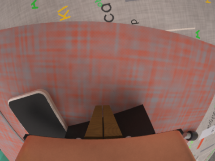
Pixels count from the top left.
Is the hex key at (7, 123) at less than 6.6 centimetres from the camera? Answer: no
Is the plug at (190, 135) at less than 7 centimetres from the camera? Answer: no
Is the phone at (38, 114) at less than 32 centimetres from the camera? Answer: yes
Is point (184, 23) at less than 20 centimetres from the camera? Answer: yes
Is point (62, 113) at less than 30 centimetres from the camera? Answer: yes
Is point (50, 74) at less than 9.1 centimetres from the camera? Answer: no
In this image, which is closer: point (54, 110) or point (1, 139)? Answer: point (54, 110)
